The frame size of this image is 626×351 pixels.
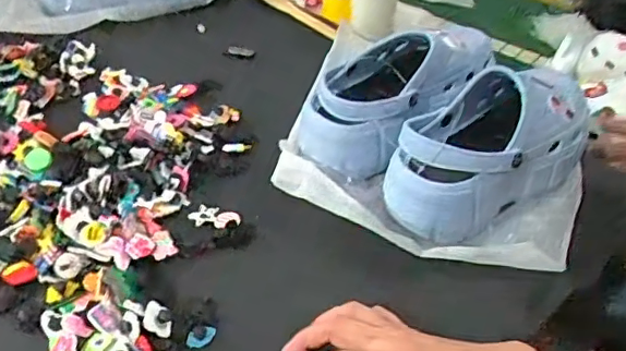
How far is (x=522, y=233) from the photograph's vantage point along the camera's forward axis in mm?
563

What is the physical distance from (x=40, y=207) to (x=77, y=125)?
0.136 metres

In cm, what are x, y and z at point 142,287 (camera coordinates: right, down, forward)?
(-13.9, 9.1, 49.9)

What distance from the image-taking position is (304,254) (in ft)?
1.806

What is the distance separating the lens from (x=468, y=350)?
17.15 inches

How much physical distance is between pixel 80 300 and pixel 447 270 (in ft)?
1.028

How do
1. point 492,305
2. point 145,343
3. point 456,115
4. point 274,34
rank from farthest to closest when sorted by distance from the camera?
1. point 274,34
2. point 456,115
3. point 492,305
4. point 145,343

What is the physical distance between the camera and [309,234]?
0.559m

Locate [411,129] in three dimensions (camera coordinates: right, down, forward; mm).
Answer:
(90, -42, 561)

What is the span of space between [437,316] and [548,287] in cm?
10.0

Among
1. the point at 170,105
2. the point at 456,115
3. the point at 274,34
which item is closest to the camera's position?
the point at 456,115

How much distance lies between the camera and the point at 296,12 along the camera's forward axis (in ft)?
3.063

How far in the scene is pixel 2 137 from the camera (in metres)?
0.643

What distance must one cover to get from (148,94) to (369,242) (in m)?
0.335

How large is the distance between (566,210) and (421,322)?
0.589 feet

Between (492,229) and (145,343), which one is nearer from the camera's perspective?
(145,343)

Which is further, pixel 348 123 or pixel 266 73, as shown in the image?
pixel 266 73

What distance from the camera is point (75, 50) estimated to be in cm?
79.0

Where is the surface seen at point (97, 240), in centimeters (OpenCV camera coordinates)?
(-18.3, 5.5, 52.1)

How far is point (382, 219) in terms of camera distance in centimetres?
56.2

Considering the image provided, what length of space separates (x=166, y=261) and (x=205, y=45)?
41.9 cm

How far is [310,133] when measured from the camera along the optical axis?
0.617 m

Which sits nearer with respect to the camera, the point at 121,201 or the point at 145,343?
the point at 145,343
